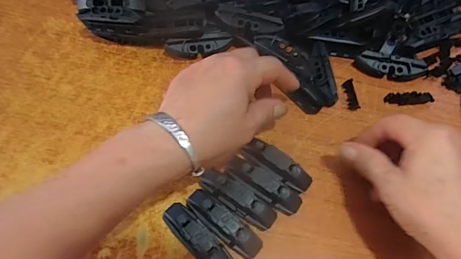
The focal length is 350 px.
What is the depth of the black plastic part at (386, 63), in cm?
37.8
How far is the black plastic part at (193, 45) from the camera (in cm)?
38.0
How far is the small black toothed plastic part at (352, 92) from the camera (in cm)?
37.2
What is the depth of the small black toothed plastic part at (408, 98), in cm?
37.0
